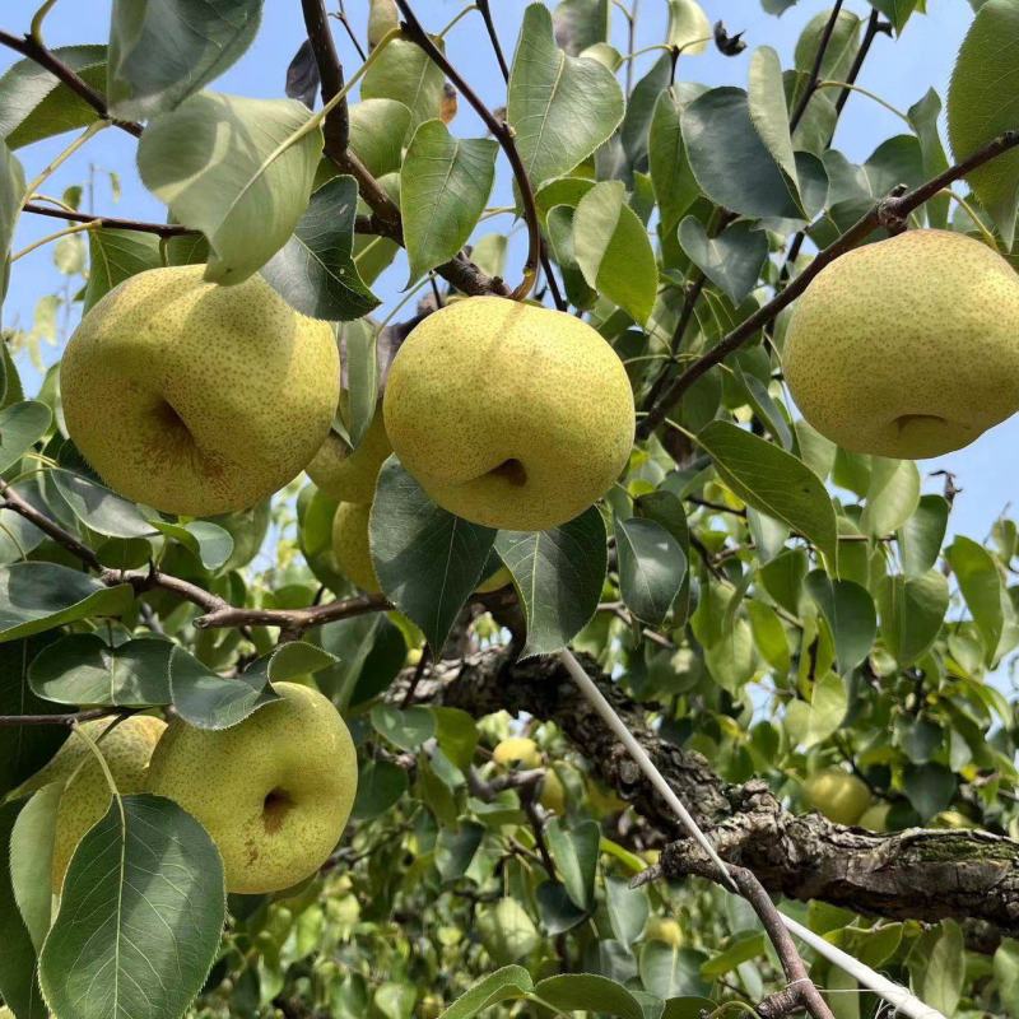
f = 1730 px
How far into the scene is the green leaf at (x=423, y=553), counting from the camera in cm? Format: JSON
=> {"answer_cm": 67.2}
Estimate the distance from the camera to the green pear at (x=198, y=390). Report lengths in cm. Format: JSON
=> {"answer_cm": 55.3}
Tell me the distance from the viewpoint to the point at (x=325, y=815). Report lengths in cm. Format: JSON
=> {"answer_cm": 66.8}
